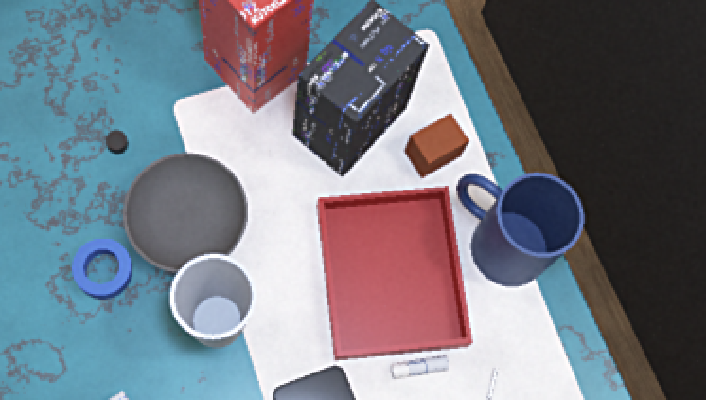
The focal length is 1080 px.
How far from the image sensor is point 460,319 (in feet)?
3.226

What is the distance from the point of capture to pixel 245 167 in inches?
40.15

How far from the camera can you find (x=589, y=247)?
1818 mm

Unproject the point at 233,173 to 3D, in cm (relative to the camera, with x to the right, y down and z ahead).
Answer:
(-11.0, -2.5, 98.9)

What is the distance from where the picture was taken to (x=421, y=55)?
3.006 feet

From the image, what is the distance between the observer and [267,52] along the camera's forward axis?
92.6 centimetres

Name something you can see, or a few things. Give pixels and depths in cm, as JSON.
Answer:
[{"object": "box", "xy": [254, 16], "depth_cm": 86.0}, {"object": "block", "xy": [436, 145], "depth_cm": 99.5}]

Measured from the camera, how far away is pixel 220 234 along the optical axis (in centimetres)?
99.3

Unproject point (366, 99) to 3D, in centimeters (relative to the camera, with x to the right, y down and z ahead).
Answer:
(1.1, -8.3, 89.2)

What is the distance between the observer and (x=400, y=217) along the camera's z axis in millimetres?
1016

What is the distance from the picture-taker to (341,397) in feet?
3.142
